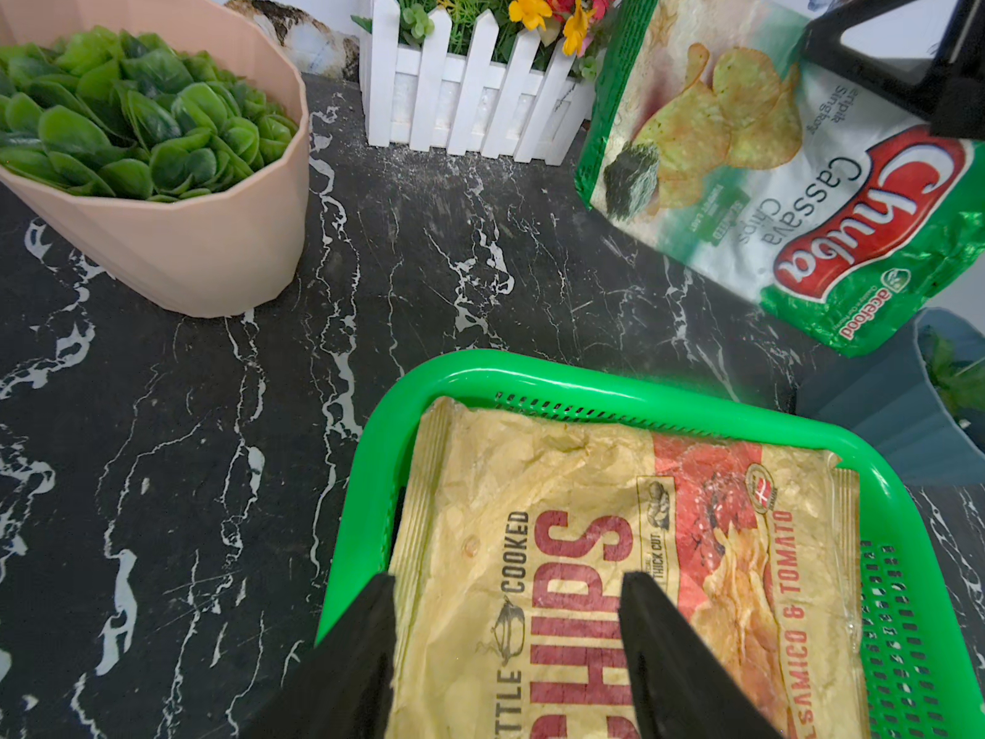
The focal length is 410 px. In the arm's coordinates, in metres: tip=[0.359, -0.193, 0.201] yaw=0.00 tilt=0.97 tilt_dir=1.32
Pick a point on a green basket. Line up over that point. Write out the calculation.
Green basket: pixel (575, 376)
Where the gripper would land: (428, 585)
Error right in the image ≈ 0.070 m
Error up in the image ≈ 0.101 m
Image right, in the arm's axes = (cos(yaw), sin(yaw)) = (cos(0.00), sin(0.00)) = (1.000, 0.000)
Image up, in the arm's axes = (-sin(yaw), cos(yaw)) = (0.000, 1.000)
Move = error right × image right + error up × image up = 0.070 × (1.000, 0.000) + 0.101 × (0.000, 1.000) = (0.070, 0.101) m
New position = tip + move = (0.359, -0.193) + (0.070, 0.101) = (0.429, -0.092) m
Length of the move = √(0.070² + 0.101²) = 0.123 m
Lined up before moving (within 0.02 m)? 0.123 ≥ 0.02, so no
